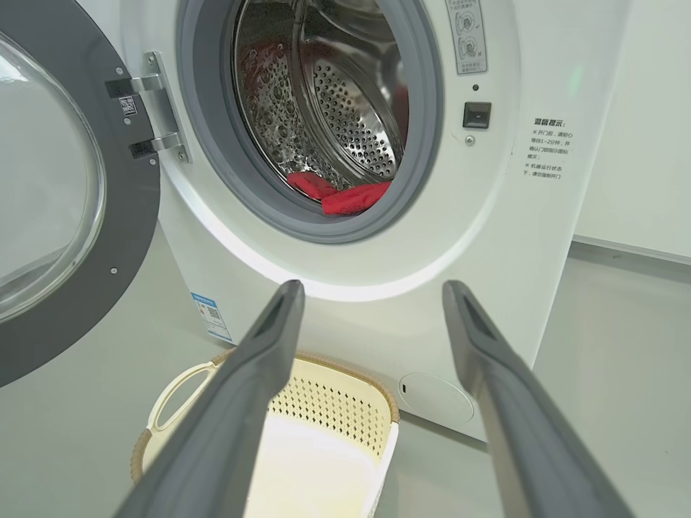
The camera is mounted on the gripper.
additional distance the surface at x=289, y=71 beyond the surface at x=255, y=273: 16 cm
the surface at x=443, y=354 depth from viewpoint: 42 cm
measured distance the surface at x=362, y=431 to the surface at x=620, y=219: 71 cm
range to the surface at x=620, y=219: 75 cm
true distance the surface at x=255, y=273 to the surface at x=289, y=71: 41 cm
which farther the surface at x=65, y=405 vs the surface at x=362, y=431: the surface at x=65, y=405
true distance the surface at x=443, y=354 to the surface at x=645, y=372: 44 cm
